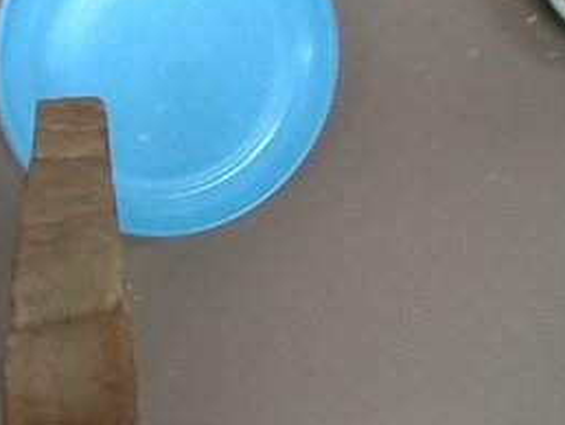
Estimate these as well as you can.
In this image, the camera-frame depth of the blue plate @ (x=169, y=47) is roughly 489 mm.
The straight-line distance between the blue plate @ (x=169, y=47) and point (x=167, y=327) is 179 mm.
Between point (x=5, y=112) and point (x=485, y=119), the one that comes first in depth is point (x=5, y=112).
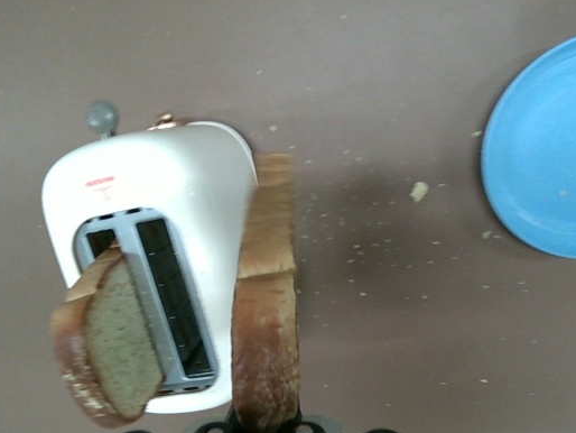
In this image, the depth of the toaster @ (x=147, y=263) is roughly 322 mm.
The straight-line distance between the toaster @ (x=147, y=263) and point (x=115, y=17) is 267 mm.
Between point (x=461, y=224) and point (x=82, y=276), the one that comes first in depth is point (x=82, y=276).
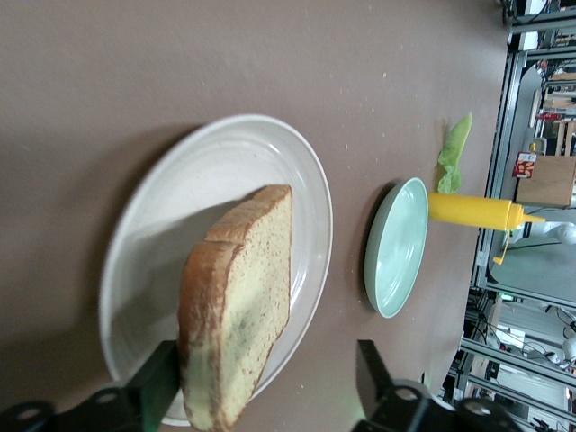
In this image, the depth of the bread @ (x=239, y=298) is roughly 161 mm.
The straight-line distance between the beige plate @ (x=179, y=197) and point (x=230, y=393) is 103 mm.
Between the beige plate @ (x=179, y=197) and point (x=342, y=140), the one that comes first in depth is the beige plate @ (x=179, y=197).
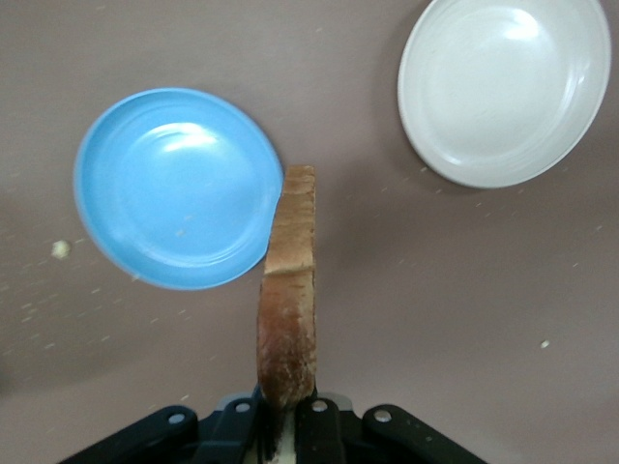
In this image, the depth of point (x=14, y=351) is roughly 433 mm.
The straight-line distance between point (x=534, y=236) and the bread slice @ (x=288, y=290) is 392 mm.
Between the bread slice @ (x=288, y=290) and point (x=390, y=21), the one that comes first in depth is the bread slice @ (x=288, y=290).
